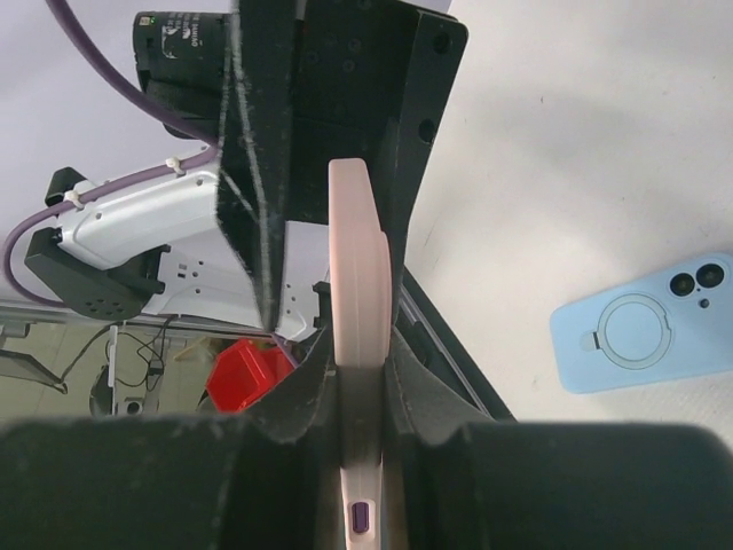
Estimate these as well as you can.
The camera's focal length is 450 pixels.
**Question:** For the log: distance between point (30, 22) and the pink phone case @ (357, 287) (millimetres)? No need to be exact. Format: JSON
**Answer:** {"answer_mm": 739}

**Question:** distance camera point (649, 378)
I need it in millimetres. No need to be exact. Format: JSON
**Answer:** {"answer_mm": 320}

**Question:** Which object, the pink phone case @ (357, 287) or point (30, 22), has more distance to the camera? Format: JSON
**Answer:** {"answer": "point (30, 22)"}

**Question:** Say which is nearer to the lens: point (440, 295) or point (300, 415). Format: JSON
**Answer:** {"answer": "point (300, 415)"}

